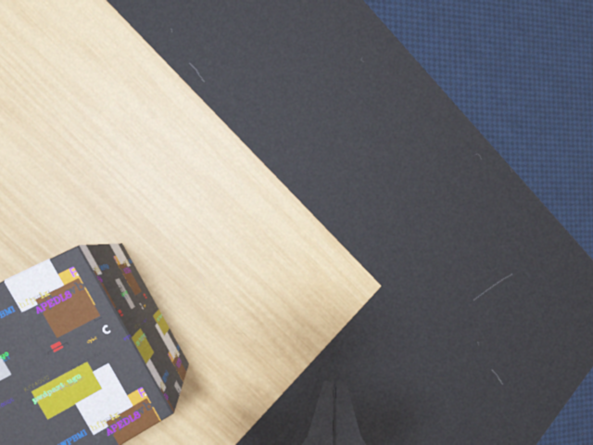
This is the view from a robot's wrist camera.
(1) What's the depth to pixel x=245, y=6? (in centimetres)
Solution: 30.8
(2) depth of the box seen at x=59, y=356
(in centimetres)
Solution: 20.2
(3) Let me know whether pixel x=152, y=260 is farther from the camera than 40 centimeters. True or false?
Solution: False.
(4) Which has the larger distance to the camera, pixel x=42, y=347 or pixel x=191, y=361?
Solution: pixel x=191, y=361
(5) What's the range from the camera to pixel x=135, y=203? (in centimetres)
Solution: 29.2
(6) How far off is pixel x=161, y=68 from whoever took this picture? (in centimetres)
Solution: 29.8
